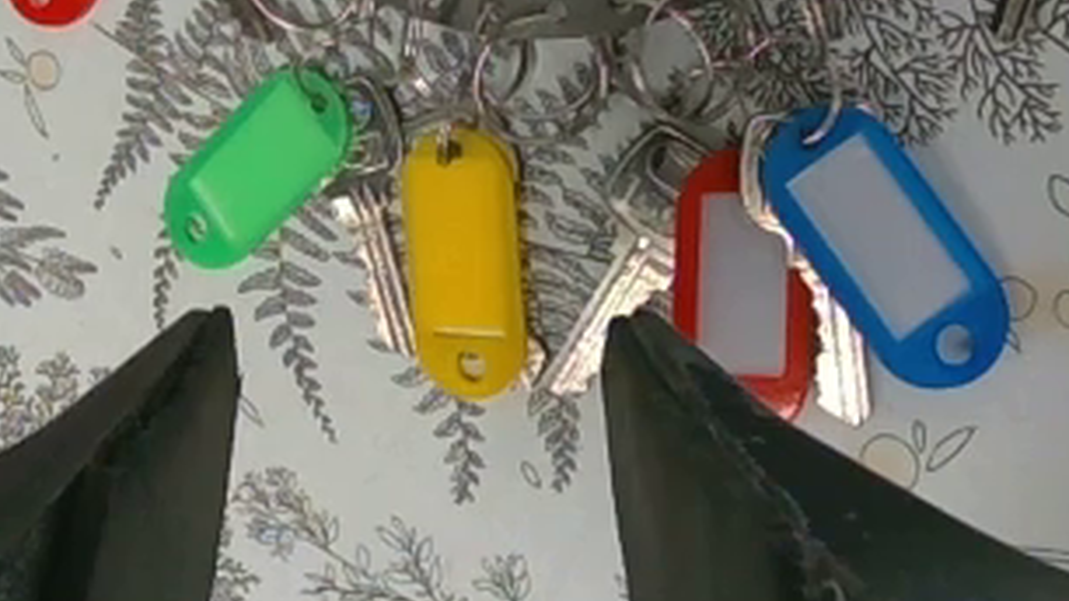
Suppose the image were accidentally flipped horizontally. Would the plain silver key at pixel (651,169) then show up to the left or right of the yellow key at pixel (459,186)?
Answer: left
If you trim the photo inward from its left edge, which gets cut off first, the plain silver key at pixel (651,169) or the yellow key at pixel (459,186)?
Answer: the yellow key
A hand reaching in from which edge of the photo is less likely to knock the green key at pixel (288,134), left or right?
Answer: right
